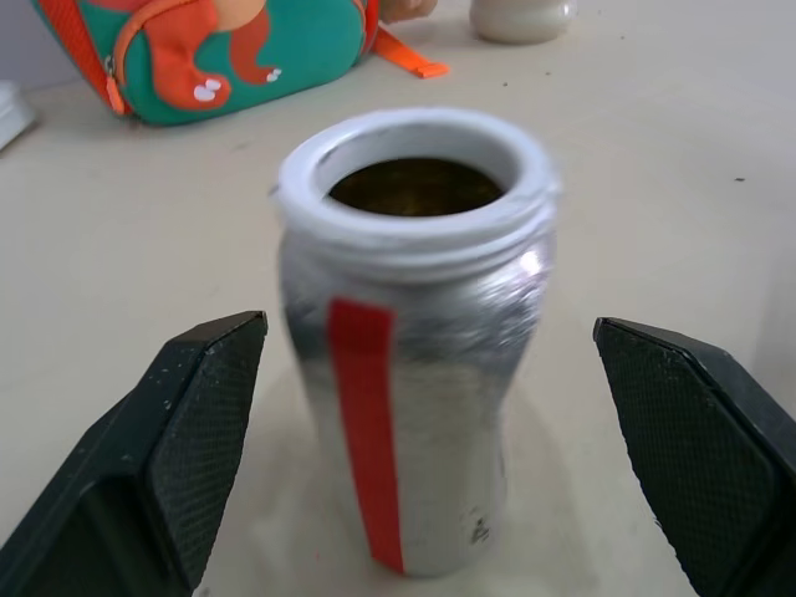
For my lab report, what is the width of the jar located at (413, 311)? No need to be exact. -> 42 mm
